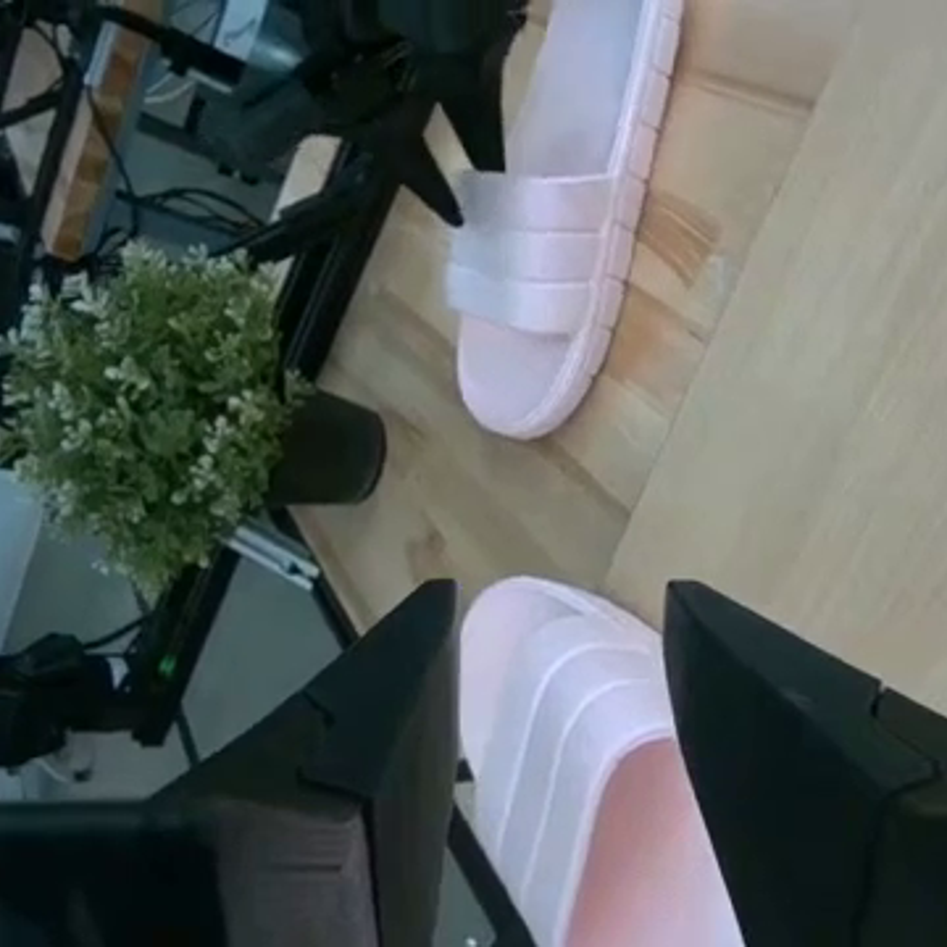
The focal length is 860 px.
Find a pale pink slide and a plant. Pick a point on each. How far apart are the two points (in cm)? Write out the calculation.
Pale pink slide: at (543, 240), depth ≈ 39.0 cm
Plant: at (151, 395), depth ≈ 42.0 cm
Gap across the image ≈ 20.3 cm
Depth gap = 42.0 - 39.0 = 3.0 cm
Straight-line distance = √(gap across the image² + depth gap²) = √(20.3² + 3.0²) = 20.5 cm
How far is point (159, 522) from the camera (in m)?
0.44
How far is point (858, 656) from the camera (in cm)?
25.7
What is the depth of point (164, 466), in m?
0.43
